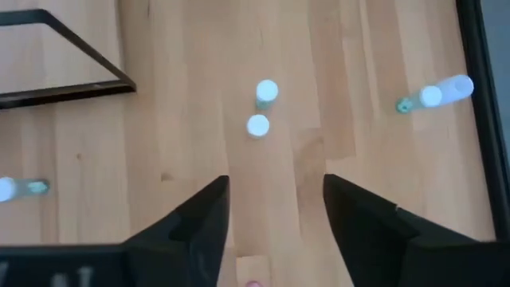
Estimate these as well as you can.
Prompt: Working rightmost-first in the camera view, which should be grasped before the other, the round white cap near column 257, row 126 or the small bottle near column 17, row 188?
Response: The round white cap

Prompt: In a horizontally mirrored copy of this shot, the small bottle near column 17, row 188 sits on which side of the round white cap near column 257, row 126, left or right?
Response: Right

Prompt: If the photo is cropped starting at the upper edge, would the small bottle near column 17, row 188 be removed before the round white cap near column 257, row 126?
Response: No

